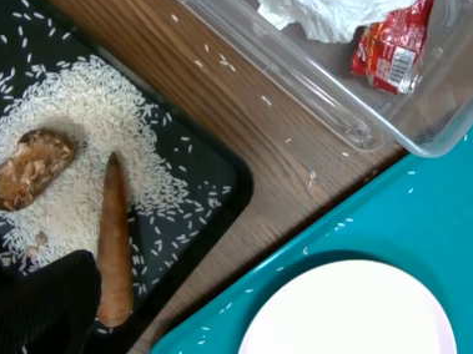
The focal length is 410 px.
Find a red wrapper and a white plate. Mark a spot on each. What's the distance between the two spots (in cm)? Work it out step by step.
Red wrapper: pixel (388, 50), depth: about 33.4 cm
White plate: pixel (356, 308), depth: about 34.0 cm
Difference in the image plane: about 21.7 cm
Depth difference = 34.0 - 33.4 = 0.6 cm
Total distance = sqrt(difference in the image plane^2 + depth difference^2) = sqrt(21.7^2 + 0.6^2) = 21.7 cm
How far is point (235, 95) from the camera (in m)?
0.333
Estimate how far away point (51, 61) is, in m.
0.304
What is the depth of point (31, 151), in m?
0.280
